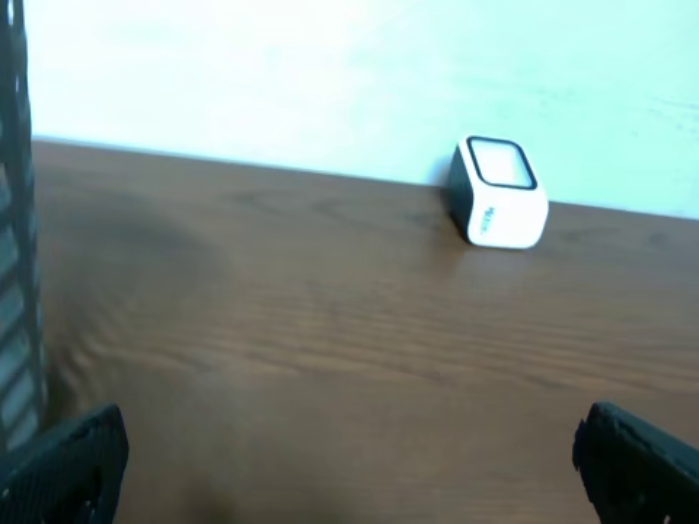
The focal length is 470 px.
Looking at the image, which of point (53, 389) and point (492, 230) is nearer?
point (53, 389)

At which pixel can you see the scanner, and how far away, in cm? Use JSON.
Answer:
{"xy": [501, 211], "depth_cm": 49.5}

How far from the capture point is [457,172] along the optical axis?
1.790 feet

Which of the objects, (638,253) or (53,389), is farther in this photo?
(638,253)

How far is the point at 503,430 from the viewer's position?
1.026ft

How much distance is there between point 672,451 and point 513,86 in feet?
1.895

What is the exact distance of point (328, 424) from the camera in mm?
293

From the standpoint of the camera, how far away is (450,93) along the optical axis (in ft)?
1.872

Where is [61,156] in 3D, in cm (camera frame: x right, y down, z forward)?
(-32.2, -11.8, 52.5)

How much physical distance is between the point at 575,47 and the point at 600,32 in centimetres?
3.0

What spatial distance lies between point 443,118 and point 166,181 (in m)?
0.337

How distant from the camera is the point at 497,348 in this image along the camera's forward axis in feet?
1.252

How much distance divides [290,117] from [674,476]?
0.555 meters

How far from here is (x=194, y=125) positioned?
56.4 centimetres

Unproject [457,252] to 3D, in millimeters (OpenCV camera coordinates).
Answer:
(115, -10, 501)

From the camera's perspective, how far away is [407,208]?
563 millimetres

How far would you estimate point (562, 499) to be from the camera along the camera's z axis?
27.7cm

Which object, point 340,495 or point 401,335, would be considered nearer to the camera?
point 340,495
